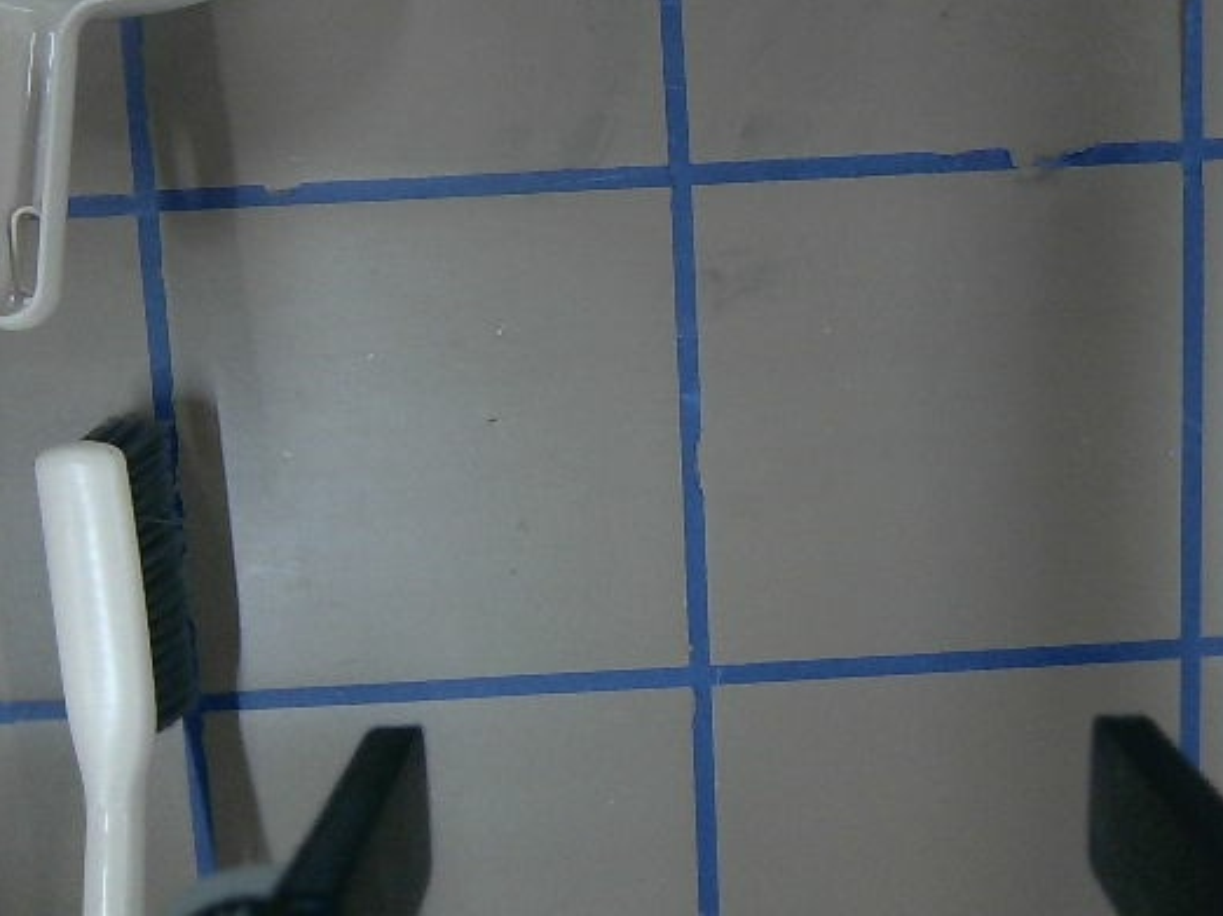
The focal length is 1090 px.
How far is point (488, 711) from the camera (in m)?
0.526
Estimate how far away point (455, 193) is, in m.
0.499
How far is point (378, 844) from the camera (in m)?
0.122
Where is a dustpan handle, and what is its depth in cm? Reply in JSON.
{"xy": [17, 254], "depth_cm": 41.8}
